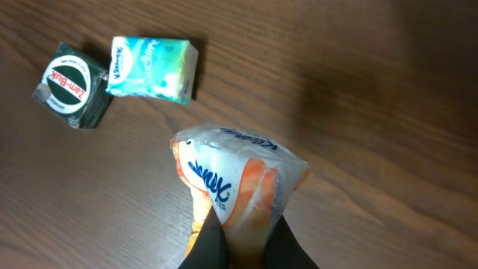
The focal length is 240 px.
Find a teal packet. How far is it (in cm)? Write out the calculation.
Position in the image: (153, 62)
Edge pixels: (111, 63), (194, 73)
Apparent span = √((194 - 111)² + (73 - 63)²) = 84 px
Real span ≈ 7.5 cm
Depth = focal length × real span / apparent span = 240 × 7.5 / 84 = 21.4 cm
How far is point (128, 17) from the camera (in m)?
0.247
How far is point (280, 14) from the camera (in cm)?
21.8
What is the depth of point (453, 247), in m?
0.185
